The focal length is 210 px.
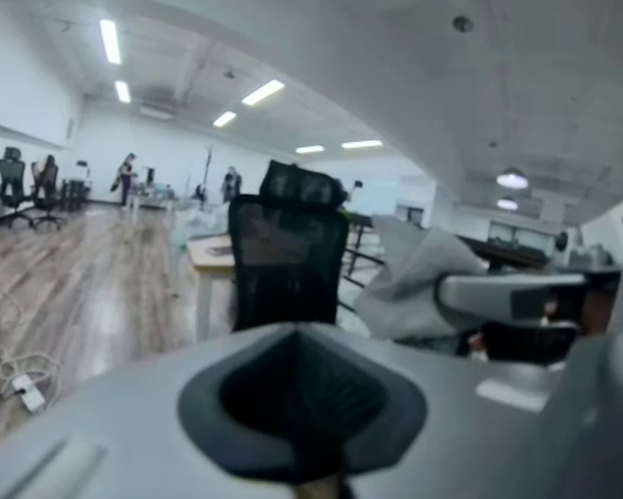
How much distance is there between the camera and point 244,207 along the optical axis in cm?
64.6

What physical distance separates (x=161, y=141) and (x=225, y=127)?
1.79m

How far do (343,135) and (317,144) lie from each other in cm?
76.0

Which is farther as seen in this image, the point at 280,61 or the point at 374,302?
the point at 280,61

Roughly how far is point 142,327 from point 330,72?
8.565ft

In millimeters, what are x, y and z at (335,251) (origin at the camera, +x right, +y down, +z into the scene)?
(102, 10, 875)

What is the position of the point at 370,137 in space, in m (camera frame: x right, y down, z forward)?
(1.627, -2.972, 4.992)

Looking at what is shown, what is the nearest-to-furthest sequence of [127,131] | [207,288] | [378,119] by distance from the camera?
1. [207,288]
2. [378,119]
3. [127,131]

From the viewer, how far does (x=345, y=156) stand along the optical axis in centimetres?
569.8

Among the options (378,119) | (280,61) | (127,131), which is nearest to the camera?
(280,61)

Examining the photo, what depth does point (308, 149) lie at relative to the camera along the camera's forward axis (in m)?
5.36

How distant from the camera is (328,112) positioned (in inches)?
163.41

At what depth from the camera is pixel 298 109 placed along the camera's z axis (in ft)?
13.82

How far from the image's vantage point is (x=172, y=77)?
2.97m

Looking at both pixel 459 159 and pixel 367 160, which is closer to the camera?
pixel 459 159

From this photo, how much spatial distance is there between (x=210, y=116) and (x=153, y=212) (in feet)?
10.26

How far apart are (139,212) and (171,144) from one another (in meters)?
2.03

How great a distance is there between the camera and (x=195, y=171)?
4.82m

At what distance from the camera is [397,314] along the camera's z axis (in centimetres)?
16.5

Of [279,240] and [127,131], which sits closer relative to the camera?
[279,240]

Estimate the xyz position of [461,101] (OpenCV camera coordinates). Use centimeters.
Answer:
(271.5, -249.2, 269.3)

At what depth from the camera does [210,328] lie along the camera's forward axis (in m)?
1.38

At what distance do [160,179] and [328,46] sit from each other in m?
5.11
